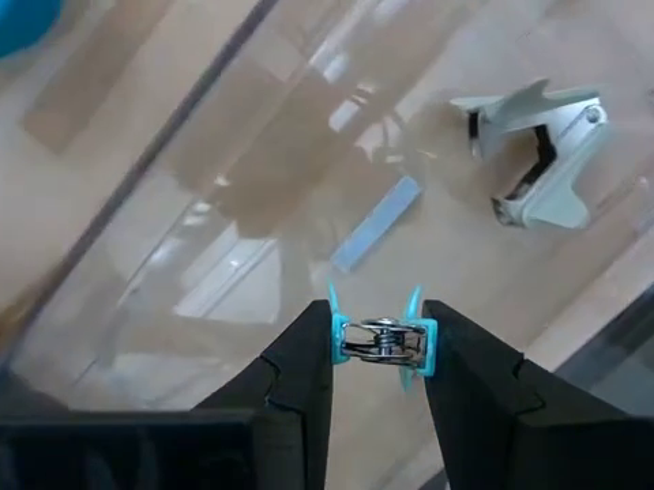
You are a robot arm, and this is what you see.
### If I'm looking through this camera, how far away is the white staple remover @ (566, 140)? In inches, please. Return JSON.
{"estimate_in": 5.7}

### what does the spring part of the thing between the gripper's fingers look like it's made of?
it looks like it's made of shiny metal.

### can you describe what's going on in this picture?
a black gripper is holding a small teal staple remover over a clear, see-through container. another staple remover, in a pale whitish green, sits off to the right. there's also a bit of something bright blue in the top left corner.

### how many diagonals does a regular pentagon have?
a regular pentagon has five diagonals.

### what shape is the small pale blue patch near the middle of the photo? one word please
rectangle

